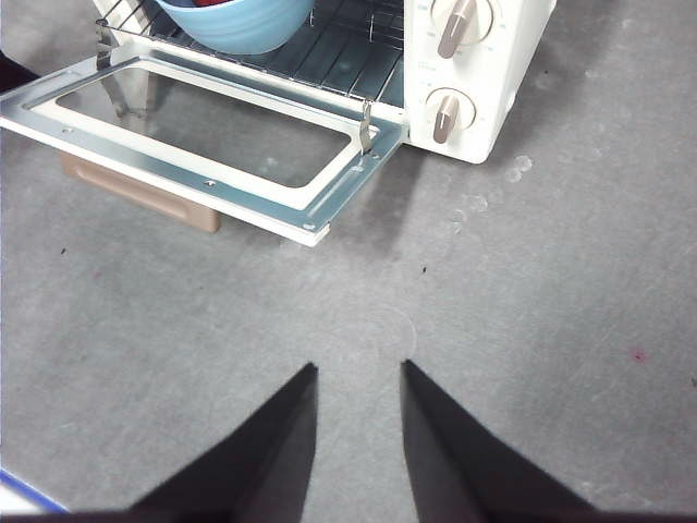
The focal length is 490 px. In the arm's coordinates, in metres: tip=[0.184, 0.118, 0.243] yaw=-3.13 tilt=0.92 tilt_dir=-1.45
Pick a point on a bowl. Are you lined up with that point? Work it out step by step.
Bowl: pixel (234, 22)
Where the gripper would land if lowered straight down: (403, 487)
Gap right in the image: about -0.095 m
Gap up in the image: about 0.270 m
Image right, in the arm's axes = (cos(yaw), sin(yaw)) = (cos(-3.13), sin(-3.13)) = (-1.000, -0.012)
Image up, in the arm's axes = (-sin(yaw), cos(yaw)) = (0.012, -1.000)
Move = gap right * image right + gap up * image up = -0.095 * (-1.000, -0.012) + 0.270 * (0.012, -1.000) = (0.098, -0.269) m
New position = tip + move = (0.184, 0.118) + (0.098, -0.269) = (0.282, -0.151) m
Length of the move = sqrt(0.098^2 + (-0.269)^2) = 0.286 m
Lined up (within 0.02 m)? 0.286 >= 0.02, so no
